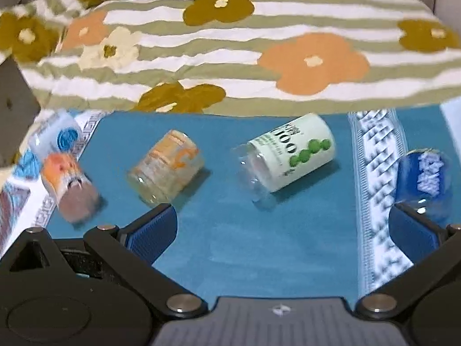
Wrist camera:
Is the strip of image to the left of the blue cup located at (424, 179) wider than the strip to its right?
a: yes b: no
a
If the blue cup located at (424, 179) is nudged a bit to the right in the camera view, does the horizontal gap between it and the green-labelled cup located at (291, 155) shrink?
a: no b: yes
a
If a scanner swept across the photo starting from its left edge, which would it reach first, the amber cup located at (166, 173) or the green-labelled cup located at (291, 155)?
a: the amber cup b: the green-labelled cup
a
